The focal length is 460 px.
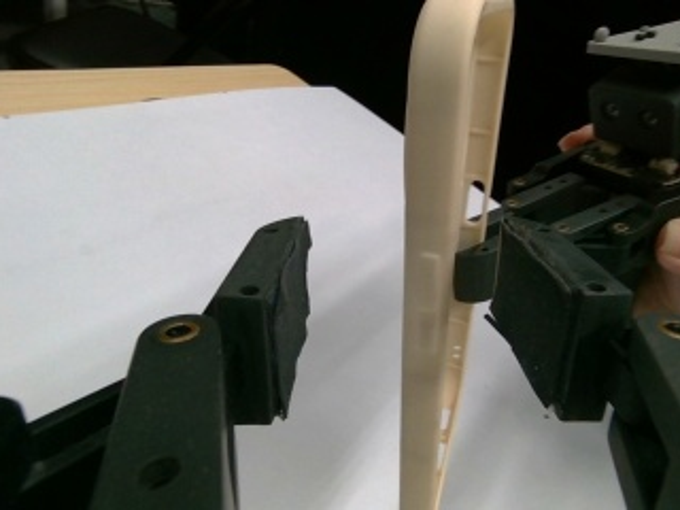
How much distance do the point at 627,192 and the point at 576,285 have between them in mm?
155

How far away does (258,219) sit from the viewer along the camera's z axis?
36.3 centimetres

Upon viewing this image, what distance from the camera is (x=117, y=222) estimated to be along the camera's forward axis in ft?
1.02

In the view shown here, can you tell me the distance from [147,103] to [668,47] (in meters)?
0.40

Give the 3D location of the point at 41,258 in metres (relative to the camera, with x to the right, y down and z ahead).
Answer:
(-0.168, 0.002, 0.271)

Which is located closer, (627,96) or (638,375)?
(638,375)

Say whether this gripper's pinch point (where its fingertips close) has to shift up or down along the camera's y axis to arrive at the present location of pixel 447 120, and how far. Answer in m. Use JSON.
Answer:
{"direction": "up", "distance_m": 0.027}

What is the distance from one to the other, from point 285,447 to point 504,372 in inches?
7.14

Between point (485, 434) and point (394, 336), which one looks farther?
point (394, 336)

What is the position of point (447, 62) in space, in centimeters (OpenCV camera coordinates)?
(1.9, -3.4, 8.1)

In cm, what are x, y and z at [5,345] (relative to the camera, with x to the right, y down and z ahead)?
(-15.8, 4.3, 22.9)

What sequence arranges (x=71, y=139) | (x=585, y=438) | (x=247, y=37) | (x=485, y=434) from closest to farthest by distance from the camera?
(x=485, y=434) < (x=585, y=438) < (x=71, y=139) < (x=247, y=37)

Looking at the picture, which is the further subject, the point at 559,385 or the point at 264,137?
the point at 264,137

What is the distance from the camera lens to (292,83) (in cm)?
62.6

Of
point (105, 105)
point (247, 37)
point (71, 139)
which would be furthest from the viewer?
point (247, 37)

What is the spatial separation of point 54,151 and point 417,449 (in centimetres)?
33.0

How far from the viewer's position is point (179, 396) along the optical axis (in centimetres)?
6.2

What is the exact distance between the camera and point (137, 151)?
372 mm

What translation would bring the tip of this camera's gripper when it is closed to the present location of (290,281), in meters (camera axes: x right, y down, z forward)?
(-0.028, 0.003, -0.018)

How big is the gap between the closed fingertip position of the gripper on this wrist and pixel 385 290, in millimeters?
251

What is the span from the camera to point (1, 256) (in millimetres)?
263

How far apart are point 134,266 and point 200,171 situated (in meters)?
0.12

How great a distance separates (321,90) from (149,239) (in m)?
0.37

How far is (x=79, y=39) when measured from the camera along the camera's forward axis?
2.949 ft

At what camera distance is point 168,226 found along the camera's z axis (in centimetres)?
32.5

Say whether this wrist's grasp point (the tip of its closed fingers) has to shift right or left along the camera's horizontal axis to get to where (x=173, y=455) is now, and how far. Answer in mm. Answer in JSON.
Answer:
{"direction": "left", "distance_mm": 37}

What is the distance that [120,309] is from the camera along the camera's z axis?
0.27 meters
